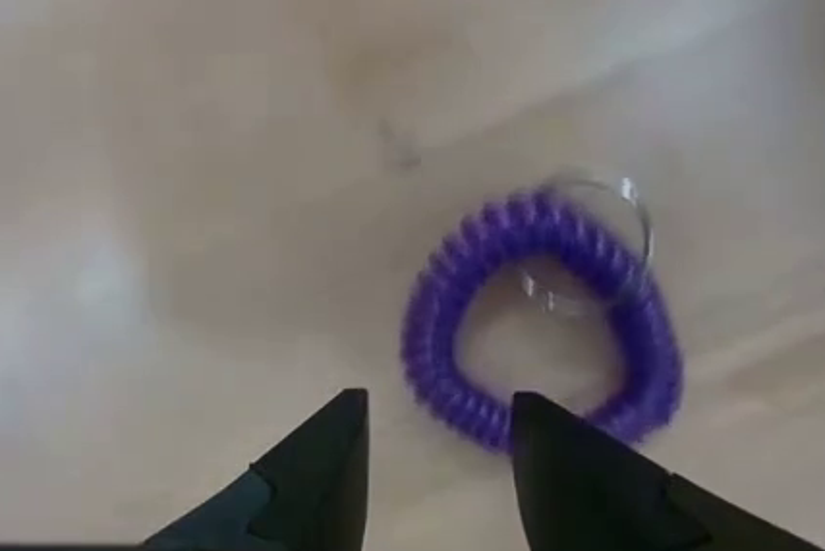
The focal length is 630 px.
distance gripper fingertips→the purple coil at (530, 225), in cm? No need to be exact. Just the number.
4
